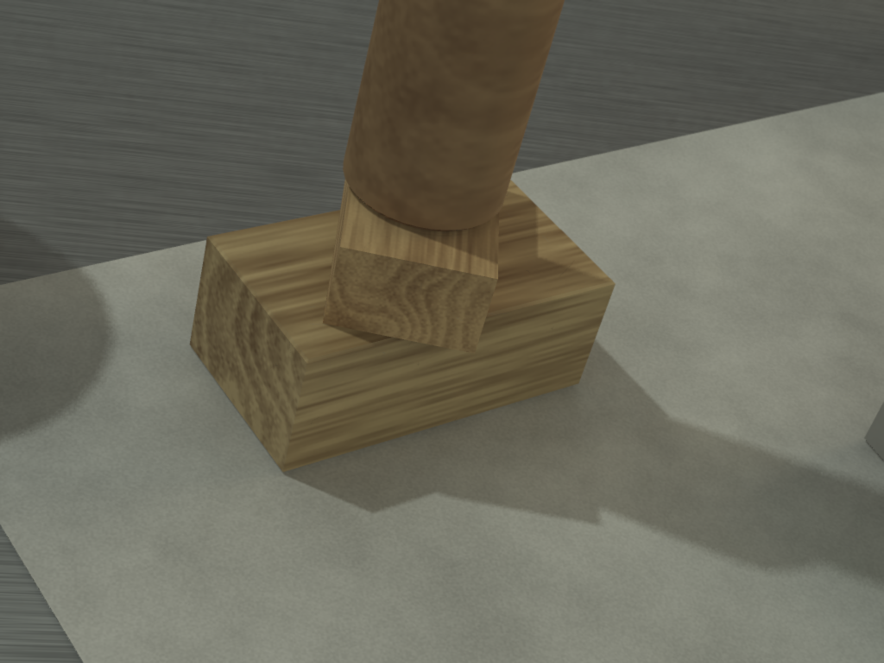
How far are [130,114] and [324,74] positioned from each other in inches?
2.61

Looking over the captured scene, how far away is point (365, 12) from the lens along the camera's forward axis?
0.516 m

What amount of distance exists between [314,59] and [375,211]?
0.162m

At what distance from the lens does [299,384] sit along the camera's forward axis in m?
0.331

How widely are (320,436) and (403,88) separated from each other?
7.9 centimetres

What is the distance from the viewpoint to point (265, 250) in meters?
0.352

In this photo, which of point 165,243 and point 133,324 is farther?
point 165,243

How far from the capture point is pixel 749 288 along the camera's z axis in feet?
1.451

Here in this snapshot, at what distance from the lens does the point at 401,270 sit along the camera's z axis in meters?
0.327

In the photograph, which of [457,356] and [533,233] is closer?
[457,356]

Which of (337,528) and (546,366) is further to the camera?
(546,366)

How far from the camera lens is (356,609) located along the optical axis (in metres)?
0.322

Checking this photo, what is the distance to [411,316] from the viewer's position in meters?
0.335

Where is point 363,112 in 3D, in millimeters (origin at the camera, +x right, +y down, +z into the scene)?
(-16, -45, 329)

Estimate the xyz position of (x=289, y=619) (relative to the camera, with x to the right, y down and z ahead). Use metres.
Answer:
(-0.030, 0.057, 0.316)

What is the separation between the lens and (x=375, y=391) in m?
0.346

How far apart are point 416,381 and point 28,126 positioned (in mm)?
144
